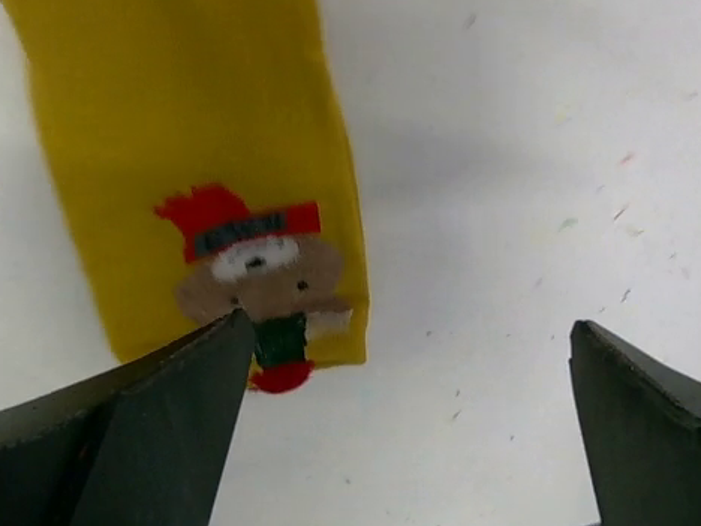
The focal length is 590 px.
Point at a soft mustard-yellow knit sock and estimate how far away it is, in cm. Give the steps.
Position in the image: (162, 12)
Edges: (45, 154), (338, 113)
Span in the image = √((338 − 45)² + (154 − 113)²) = 296 px
Actual span ≈ 8.2 cm
Distance from the camera = focal length × actual span / span in the image = 590 × 8.2 / 296 = 16.3 cm
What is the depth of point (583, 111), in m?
0.237
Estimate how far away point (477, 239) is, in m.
0.241
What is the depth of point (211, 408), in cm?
12.3
